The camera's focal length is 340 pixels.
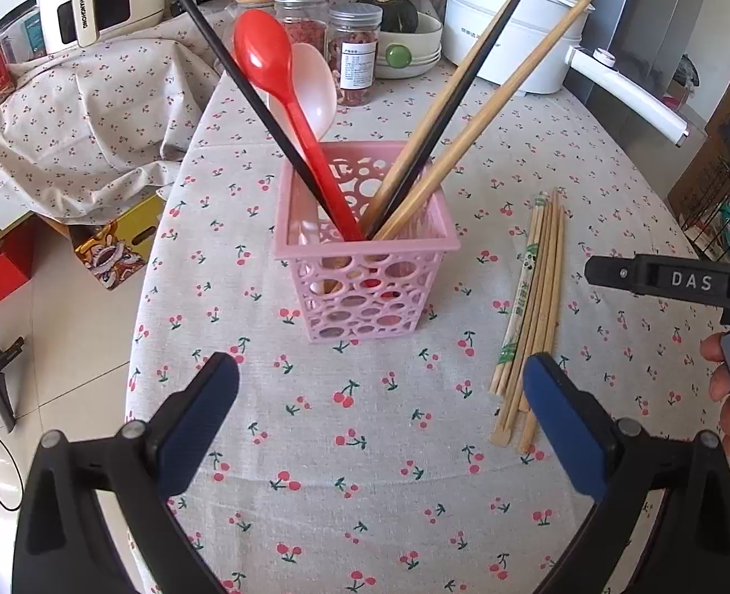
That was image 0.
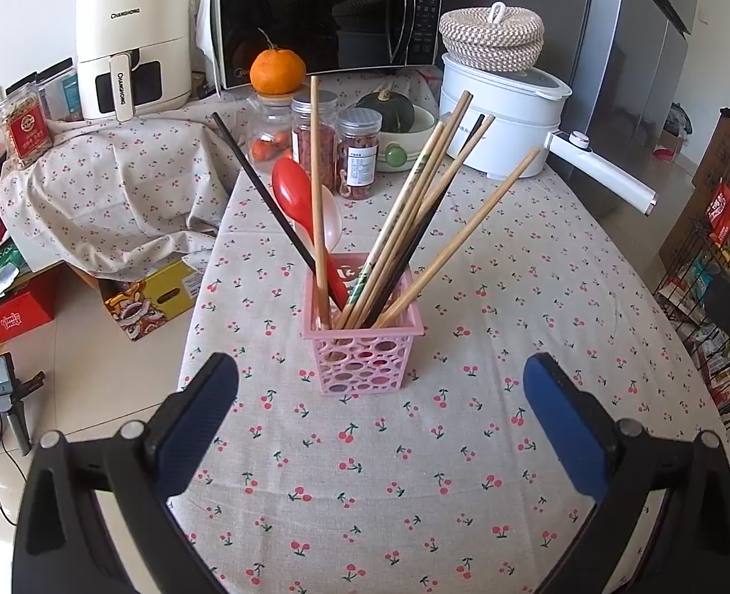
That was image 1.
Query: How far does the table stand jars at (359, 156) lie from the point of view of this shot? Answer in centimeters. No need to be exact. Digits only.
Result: 41
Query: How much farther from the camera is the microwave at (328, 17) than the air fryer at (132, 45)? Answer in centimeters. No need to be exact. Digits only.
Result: 10
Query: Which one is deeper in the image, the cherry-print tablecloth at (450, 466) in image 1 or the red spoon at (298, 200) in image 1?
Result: cherry-print tablecloth
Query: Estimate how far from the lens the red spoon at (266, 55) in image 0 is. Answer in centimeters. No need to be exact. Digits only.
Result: 12
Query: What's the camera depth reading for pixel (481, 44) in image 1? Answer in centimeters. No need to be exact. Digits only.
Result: 35
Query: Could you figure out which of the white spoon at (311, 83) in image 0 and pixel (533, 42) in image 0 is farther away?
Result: pixel (533, 42) in image 0
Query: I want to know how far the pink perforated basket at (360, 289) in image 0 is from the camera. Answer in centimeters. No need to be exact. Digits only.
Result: 17
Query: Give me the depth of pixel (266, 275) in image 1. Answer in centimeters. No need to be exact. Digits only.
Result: 37
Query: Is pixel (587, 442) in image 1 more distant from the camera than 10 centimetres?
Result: No.
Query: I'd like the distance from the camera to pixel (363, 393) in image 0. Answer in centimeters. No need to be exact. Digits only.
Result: 20
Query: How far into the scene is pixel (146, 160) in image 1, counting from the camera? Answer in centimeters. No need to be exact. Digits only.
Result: 46
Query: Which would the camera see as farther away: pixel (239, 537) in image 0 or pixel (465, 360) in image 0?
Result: pixel (465, 360) in image 0
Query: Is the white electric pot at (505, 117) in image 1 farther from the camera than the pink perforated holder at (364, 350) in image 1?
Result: Yes.
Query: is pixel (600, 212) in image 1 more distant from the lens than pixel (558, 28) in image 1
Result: Yes.
